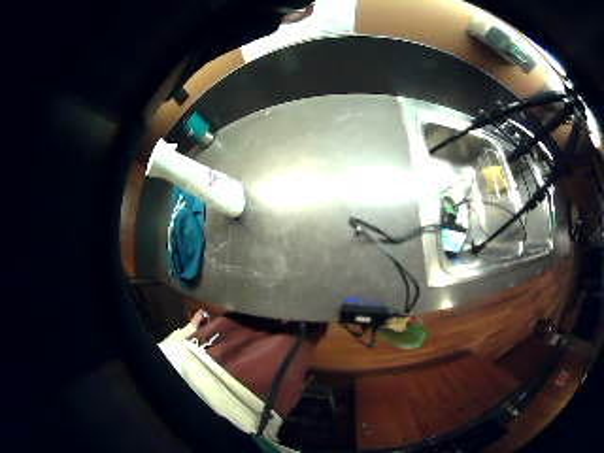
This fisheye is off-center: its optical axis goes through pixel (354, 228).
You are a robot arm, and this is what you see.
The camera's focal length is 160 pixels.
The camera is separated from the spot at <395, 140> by 12 in.
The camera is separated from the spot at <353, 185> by 12 in.
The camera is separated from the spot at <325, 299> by 11 in.
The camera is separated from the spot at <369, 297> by 11 in.
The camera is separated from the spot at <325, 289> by 11 in.
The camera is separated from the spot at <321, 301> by 11 in.
